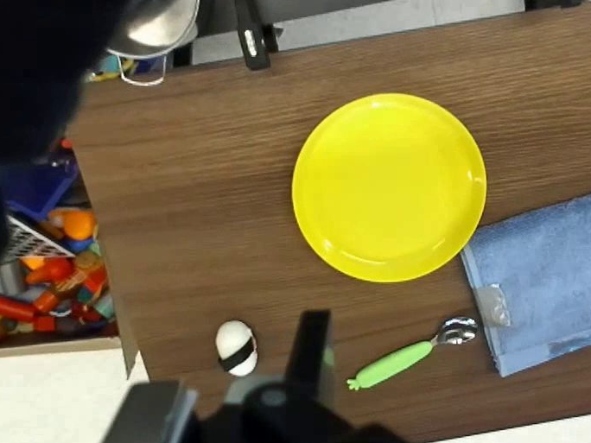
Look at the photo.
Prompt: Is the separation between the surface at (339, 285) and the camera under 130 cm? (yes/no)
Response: Yes.

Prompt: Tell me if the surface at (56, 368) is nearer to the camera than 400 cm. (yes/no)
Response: Yes.

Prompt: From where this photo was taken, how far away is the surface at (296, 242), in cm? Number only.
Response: 64.8

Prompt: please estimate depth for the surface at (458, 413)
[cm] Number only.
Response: 70.3

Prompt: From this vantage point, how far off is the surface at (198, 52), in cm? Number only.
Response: 61.0

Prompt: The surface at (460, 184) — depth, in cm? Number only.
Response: 61.3

